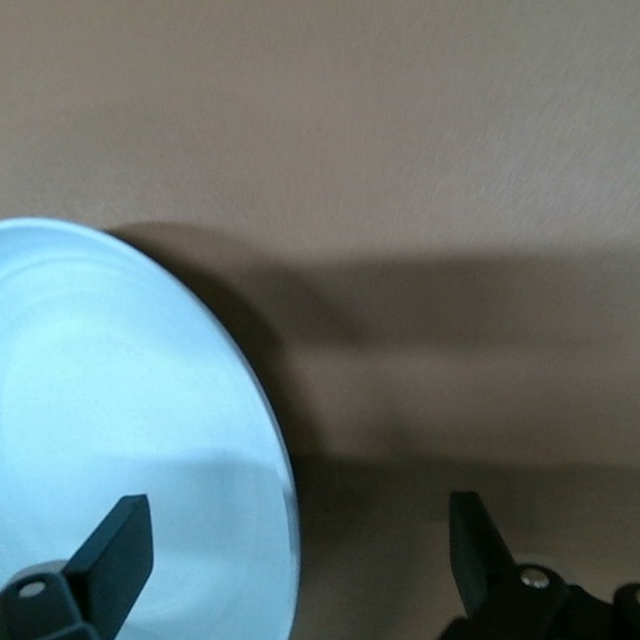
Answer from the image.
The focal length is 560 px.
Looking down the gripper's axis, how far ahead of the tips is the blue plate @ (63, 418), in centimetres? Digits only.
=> 6.4
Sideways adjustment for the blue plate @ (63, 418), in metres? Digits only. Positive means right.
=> -0.101
